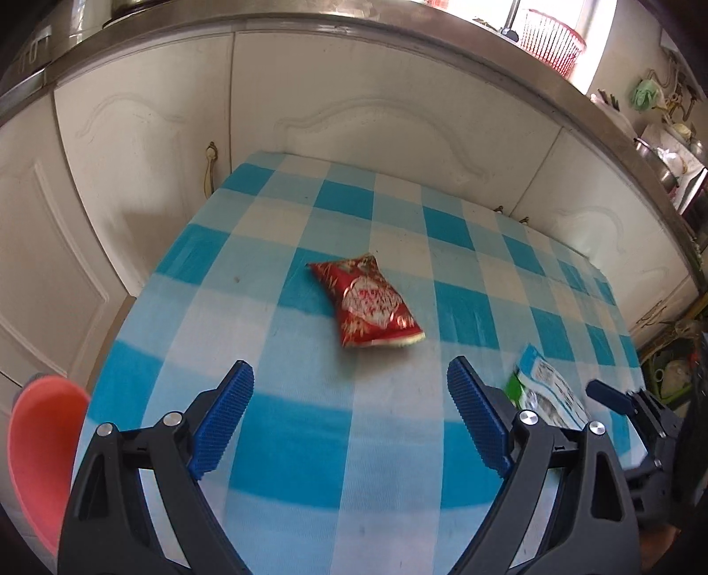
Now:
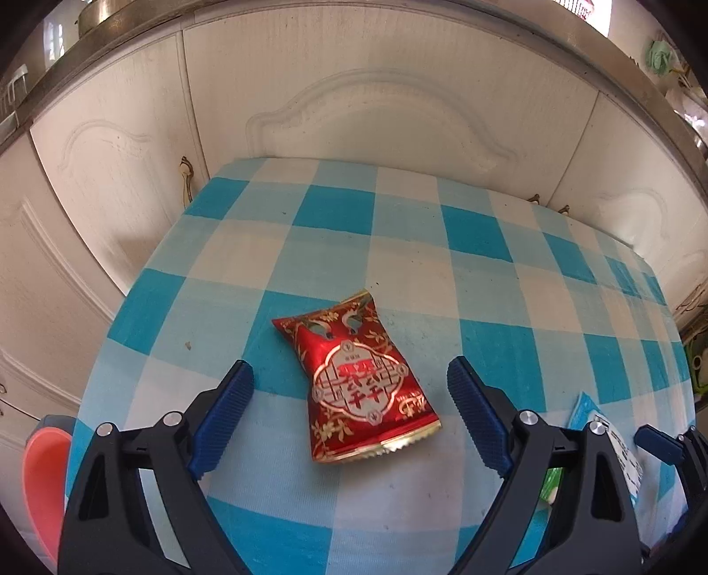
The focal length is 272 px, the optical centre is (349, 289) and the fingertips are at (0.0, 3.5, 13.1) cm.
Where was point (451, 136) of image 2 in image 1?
[436, 154]
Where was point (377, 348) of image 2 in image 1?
[381, 284]
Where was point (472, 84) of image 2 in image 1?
[458, 116]
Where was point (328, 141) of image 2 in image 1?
[340, 147]
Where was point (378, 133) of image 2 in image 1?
[380, 146]
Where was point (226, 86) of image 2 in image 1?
[264, 89]
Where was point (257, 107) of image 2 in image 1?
[287, 112]
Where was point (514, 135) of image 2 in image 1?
[486, 157]
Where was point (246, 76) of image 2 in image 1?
[283, 84]
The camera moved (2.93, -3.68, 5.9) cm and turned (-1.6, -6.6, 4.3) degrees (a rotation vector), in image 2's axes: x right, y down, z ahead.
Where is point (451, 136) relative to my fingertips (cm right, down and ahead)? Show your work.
Match in image 1: (436, 154)
Lens distortion: too large to triangulate
Depth ≈ 21.3 cm
Right of the camera ≈ 9.5 cm
Down from the camera ≈ -14.4 cm
Offset = (right, down, depth) − fingertips = (9.5, -14.4, 21.3) − (0.0, 3.5, 13.1) = (9.5, -17.9, 8.2) cm
Would closing now pinch that exact spot? no
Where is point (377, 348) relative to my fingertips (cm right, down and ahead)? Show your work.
Match in image 1: (381, 284)
Lens distortion: small
With the camera's turn undone = (381, 284) rotated by (1.6, 6.6, -4.3) degrees = (413, 273)
Shift in y = 273 − 348 = -75 px
Pixels from centre = 273 − 289 = -16 px
Depth = (focal length × move down − pixels from centre × move ahead) / shift = (272 × (-3.68) − (-16) × 5.9) / (-75) = (-1000.96 − (-94.4)) / (-75) = -906.56 / (-75) = 12.1 cm
Right of the camera = (x − centre x) × depth / focal length = (377 − 349) × 12.1 / 272 = 1.2 cm
Down from the camera = (y − centre y) × depth / focal length = (348 − 289) × 12.1 / 272 = 2.6 cm
Offset = (right, down, depth) − fingertips = (1.2, 2.6, 12.1) − (0.0, 3.5, 13.1) = (1.2, -0.9, -1.0) cm
Would closing now pinch that exact spot? maybe
